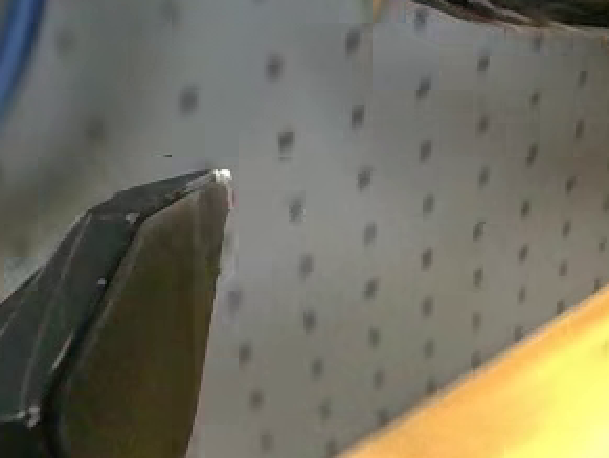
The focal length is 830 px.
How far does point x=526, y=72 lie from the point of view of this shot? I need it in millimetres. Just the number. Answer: 275
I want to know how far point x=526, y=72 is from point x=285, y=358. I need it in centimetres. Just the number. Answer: 12.9
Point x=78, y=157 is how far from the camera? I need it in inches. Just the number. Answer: 8.3
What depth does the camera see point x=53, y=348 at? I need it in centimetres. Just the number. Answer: 7.1
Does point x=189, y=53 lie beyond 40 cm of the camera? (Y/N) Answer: N
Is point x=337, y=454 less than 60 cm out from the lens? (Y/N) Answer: Y
